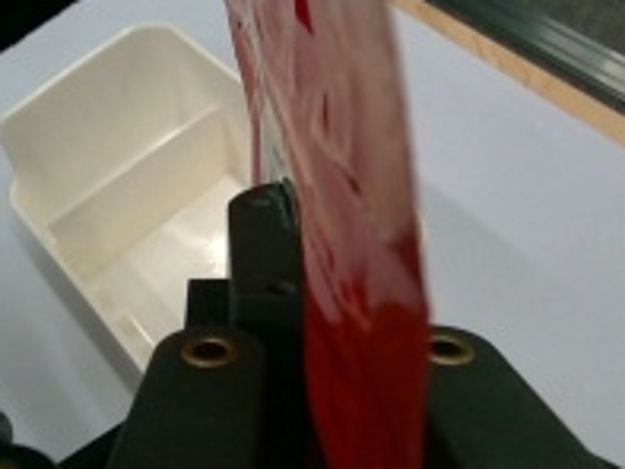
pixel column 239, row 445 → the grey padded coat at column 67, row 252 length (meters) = Grey padded coat not visible
